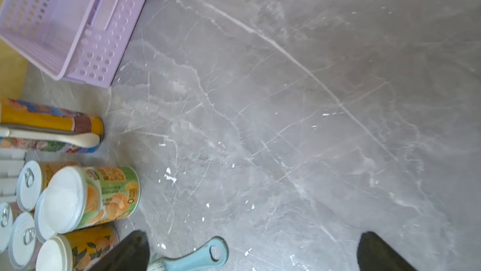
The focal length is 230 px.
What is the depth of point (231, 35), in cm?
32.7
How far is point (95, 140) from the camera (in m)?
0.39
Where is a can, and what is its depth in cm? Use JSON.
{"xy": [91, 196], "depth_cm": 28.7}
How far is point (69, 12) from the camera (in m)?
0.54
